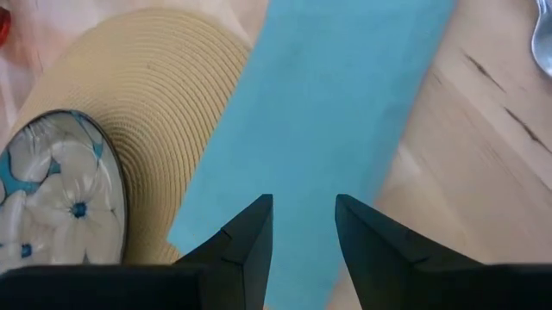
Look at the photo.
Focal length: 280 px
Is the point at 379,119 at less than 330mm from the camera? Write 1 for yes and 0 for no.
1
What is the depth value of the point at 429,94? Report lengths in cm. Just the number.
16.8
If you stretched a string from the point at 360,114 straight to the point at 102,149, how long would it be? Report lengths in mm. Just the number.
217
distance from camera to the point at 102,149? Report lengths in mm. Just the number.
242
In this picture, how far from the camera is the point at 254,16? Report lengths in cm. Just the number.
22.5
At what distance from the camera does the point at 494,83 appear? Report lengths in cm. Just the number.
15.6
